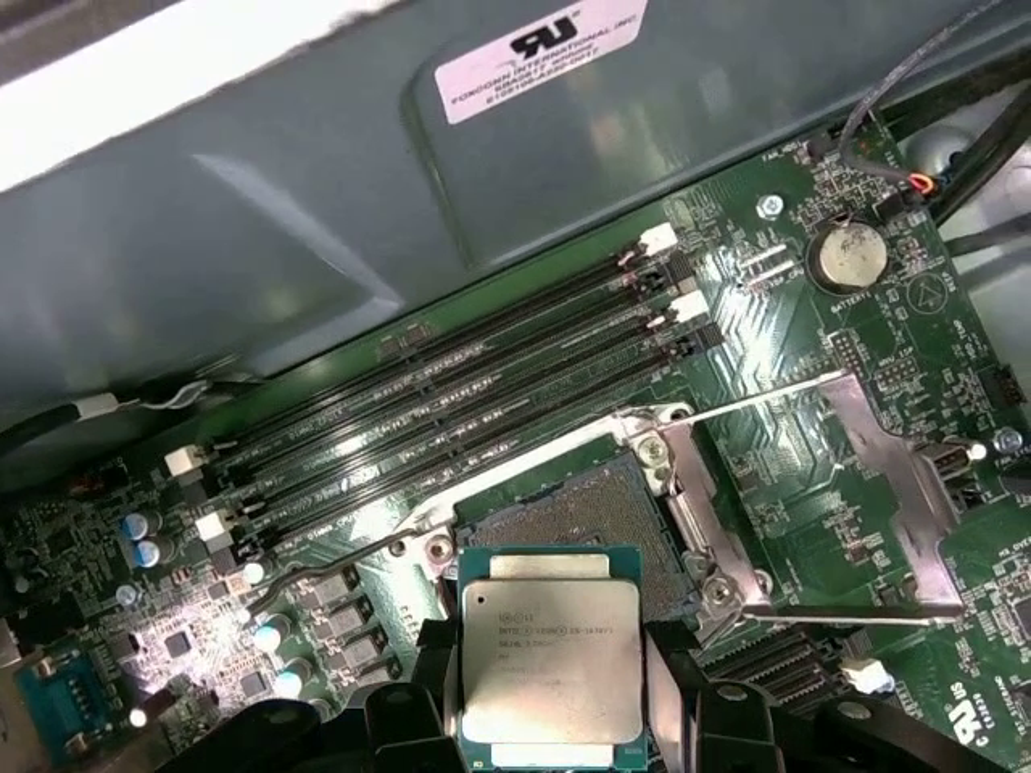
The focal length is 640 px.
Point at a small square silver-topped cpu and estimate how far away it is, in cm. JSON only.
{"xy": [553, 669], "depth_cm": 14.3}
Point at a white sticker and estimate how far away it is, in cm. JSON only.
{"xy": [585, 31], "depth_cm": 8.3}
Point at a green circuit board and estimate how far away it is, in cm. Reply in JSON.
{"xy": [327, 454], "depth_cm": 19.3}
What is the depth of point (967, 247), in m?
0.207
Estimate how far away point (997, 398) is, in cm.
18.9
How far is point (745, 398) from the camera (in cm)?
19.1
